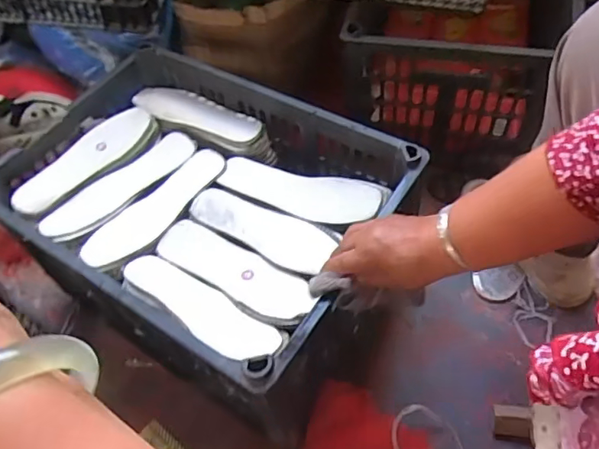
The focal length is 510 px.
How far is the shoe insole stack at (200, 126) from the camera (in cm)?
79.4
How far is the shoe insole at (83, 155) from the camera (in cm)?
73.5
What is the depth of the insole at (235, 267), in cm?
61.3
